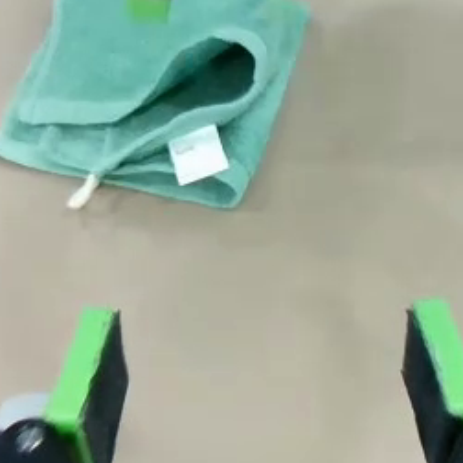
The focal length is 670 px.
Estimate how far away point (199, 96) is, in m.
0.463
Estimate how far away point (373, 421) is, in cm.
35.3
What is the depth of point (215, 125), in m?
0.444
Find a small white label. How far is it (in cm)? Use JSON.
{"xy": [199, 155], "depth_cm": 42.9}
